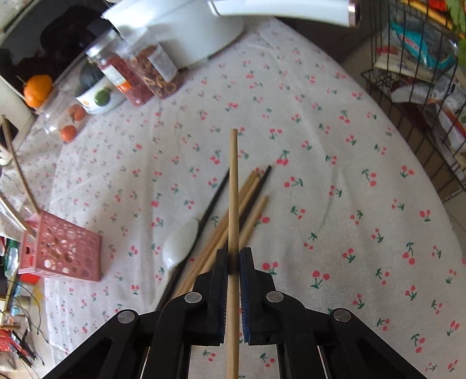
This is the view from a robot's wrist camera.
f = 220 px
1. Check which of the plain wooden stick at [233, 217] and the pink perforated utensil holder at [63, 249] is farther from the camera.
the pink perforated utensil holder
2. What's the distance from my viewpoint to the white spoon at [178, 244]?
19.7 cm
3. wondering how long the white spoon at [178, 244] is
5.6 cm
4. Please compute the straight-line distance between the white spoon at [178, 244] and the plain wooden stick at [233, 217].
8.6 cm
